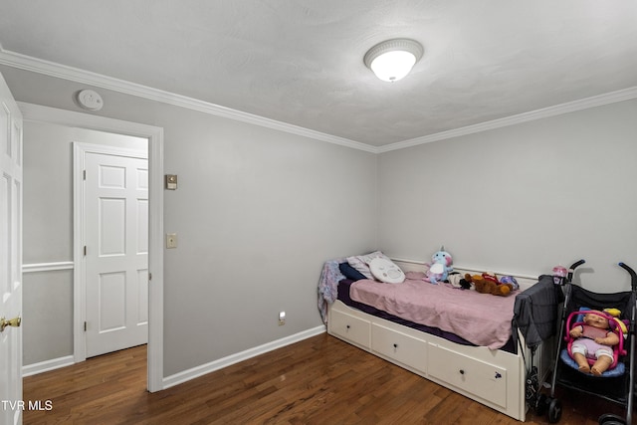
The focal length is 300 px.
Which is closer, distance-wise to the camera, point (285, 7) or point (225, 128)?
point (285, 7)

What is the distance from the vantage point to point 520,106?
2.61 m

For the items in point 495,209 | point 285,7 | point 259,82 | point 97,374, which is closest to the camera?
point 285,7

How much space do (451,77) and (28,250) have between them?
3.71 metres

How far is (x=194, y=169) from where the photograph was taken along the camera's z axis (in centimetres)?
256

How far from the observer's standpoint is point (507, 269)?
2.98 meters

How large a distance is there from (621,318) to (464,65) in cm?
219

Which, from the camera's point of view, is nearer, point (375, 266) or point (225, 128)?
point (225, 128)

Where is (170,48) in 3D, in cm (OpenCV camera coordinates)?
(-86, -96, 174)

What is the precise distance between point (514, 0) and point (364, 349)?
2981mm

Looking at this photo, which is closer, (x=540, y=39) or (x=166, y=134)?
(x=540, y=39)

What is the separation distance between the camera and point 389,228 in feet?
13.3

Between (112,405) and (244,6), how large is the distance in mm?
2769

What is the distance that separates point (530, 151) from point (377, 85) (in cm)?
172

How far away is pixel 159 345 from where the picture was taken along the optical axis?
2367 mm

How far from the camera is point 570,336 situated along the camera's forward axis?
212cm

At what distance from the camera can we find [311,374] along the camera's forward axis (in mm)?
2625

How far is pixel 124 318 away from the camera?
312cm

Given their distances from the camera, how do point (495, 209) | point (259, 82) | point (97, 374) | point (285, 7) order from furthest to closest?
1. point (495, 209)
2. point (97, 374)
3. point (259, 82)
4. point (285, 7)

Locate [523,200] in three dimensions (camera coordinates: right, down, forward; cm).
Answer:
(198, -12, 288)

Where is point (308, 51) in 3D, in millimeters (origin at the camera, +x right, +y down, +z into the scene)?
(-62, -959, 1771)

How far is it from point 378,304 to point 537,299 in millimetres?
1296

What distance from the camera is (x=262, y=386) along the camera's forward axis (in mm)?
2443
